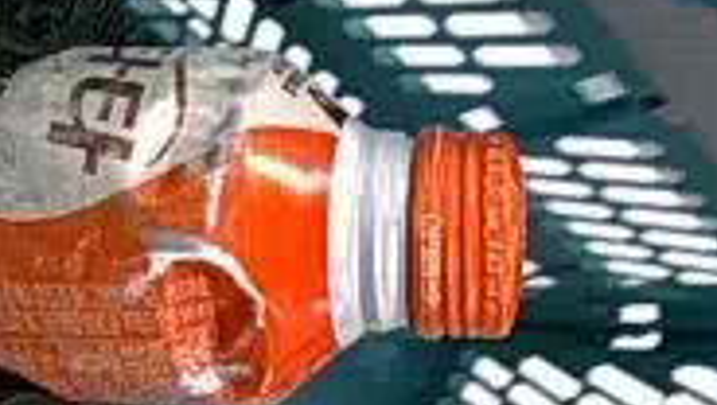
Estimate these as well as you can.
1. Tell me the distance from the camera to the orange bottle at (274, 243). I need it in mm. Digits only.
137
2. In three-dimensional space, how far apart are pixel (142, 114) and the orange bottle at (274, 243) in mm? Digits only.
30
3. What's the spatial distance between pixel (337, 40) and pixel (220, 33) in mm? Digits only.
59
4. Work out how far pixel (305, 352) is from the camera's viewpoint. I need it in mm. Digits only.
146
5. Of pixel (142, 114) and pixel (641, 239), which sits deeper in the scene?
pixel (641, 239)
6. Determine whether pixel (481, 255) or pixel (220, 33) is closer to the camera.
pixel (481, 255)
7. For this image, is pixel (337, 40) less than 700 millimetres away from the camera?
yes
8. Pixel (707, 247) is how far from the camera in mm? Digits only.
282
